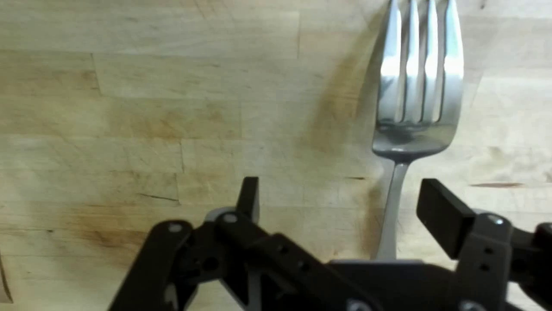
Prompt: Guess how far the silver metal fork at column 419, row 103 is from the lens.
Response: 0.154 m.

